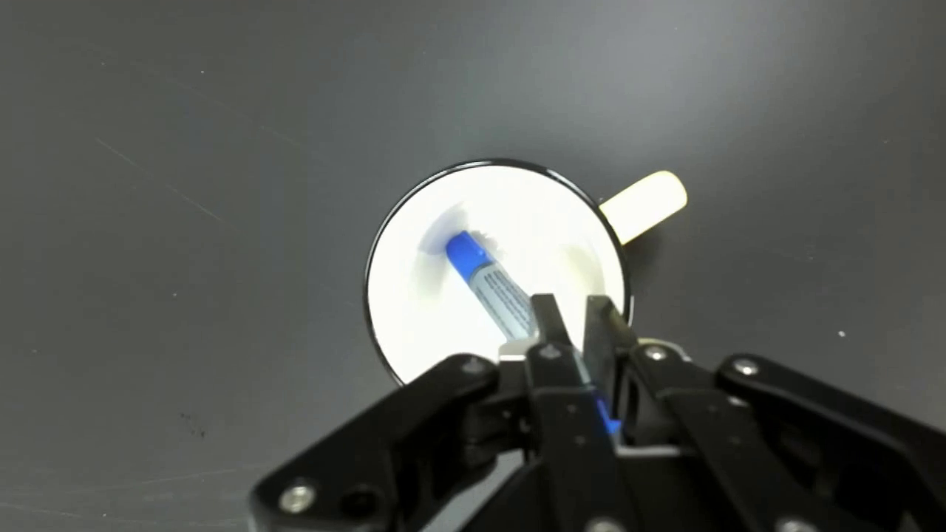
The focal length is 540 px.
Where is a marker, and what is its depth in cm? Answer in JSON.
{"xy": [497, 292], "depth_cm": 21.3}
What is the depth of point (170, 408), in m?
0.317
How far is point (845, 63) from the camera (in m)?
0.239
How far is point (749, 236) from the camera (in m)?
0.249
